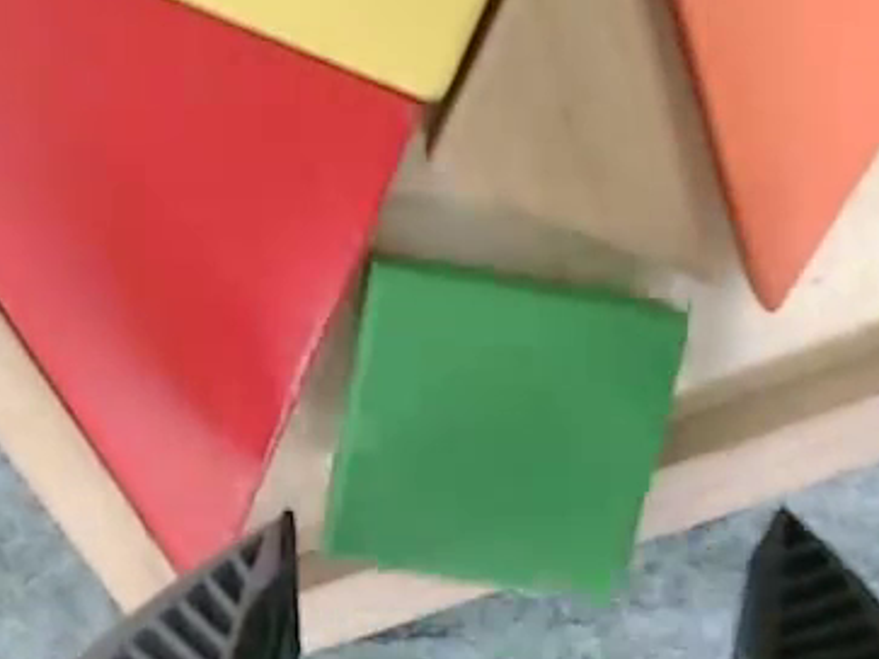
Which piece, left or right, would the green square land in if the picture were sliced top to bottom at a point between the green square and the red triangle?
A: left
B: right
B
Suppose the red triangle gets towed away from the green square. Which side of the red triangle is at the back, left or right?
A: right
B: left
A
